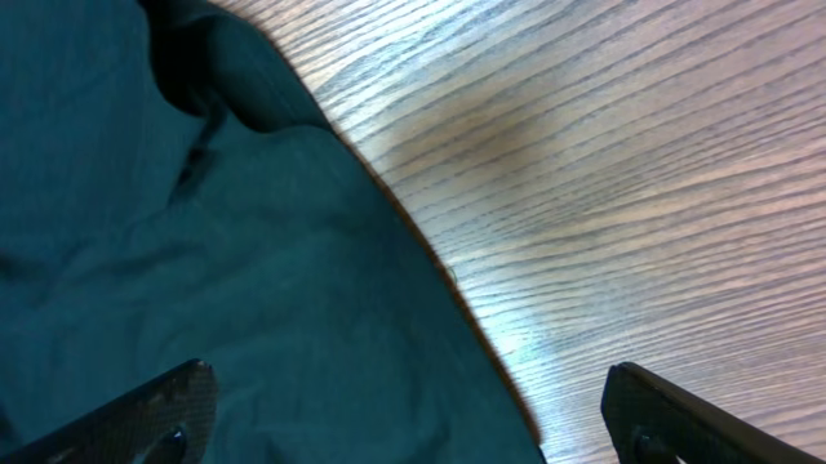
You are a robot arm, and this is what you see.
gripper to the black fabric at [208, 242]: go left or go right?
left
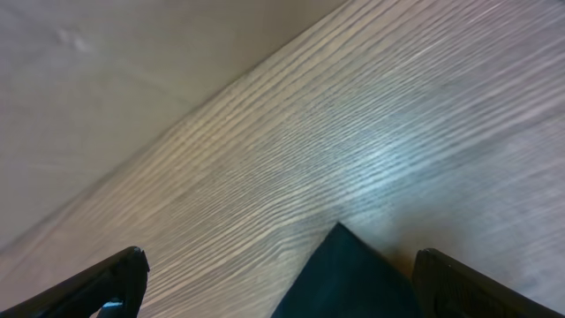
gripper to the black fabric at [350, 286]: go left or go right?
right
